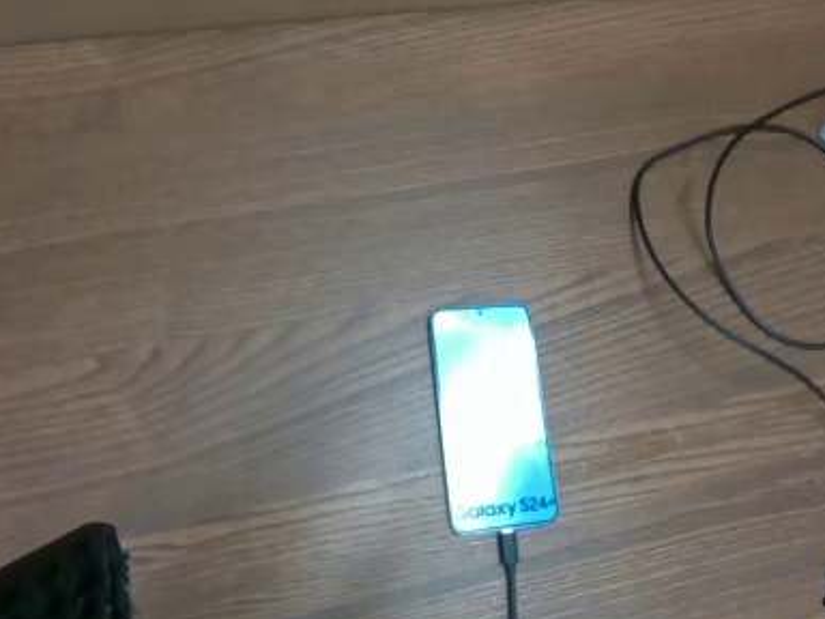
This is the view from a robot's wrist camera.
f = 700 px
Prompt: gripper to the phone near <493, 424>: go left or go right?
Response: It's right for the phone near <493, 424>.

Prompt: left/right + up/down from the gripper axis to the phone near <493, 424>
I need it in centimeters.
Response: It's 2.0 centimeters right and 21.4 centimeters down.

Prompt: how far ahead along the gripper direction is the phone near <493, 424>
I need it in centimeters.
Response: Around 33.8 centimeters forward.

